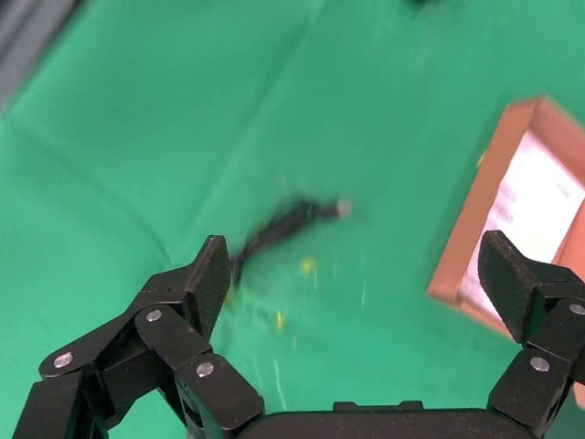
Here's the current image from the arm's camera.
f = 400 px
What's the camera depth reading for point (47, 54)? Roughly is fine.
31 centimetres

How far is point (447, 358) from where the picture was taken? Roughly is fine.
43 centimetres

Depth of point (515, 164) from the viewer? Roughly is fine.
45 centimetres

